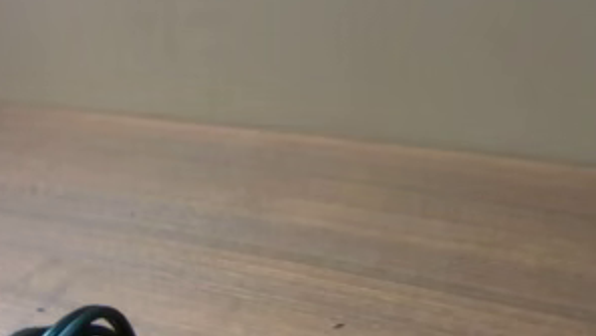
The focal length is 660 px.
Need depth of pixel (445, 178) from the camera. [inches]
22.9 inches.
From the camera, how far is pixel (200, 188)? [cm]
60.4 centimeters.
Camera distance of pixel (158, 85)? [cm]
76.9 centimeters.
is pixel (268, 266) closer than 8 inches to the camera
Nope.
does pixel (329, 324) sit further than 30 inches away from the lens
Nope.
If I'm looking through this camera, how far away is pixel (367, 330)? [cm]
40.2 centimeters.
